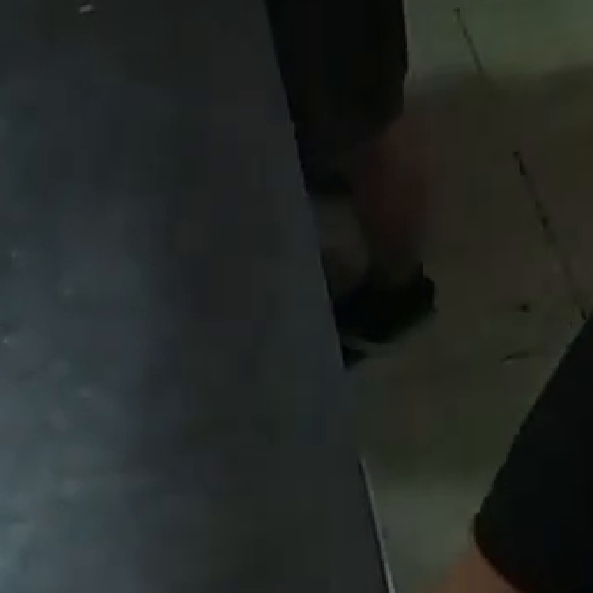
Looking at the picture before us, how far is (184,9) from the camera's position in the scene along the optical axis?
1.02 meters

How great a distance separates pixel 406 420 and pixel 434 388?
0.203 ft

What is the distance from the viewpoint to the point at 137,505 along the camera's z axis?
0.68 metres

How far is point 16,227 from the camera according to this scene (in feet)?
2.76

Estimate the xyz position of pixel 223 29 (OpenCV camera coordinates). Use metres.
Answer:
(-0.061, -0.226, 1.015)

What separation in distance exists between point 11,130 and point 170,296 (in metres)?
0.21

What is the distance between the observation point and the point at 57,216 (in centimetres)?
85.2

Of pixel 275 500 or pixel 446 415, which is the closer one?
pixel 275 500

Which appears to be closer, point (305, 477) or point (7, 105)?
point (305, 477)

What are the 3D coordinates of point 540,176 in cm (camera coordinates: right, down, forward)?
(37.2, -18.3, 180.5)

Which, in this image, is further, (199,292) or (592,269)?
(592,269)

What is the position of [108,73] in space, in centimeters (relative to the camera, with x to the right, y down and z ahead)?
(-15.1, -18.0, 97.3)

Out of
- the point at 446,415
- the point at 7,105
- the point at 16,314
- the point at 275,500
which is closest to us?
the point at 275,500

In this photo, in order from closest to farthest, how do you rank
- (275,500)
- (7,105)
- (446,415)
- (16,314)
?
(275,500)
(16,314)
(7,105)
(446,415)

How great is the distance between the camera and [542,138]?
1830 mm

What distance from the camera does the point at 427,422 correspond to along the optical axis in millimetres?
1665

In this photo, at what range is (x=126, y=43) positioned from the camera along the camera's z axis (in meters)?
0.99

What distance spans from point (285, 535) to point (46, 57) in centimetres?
48.0

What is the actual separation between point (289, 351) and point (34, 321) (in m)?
0.18

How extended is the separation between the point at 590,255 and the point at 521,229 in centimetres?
12.9

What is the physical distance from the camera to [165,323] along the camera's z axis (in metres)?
0.80

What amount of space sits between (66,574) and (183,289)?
0.23 meters

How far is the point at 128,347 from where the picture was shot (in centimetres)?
77.5
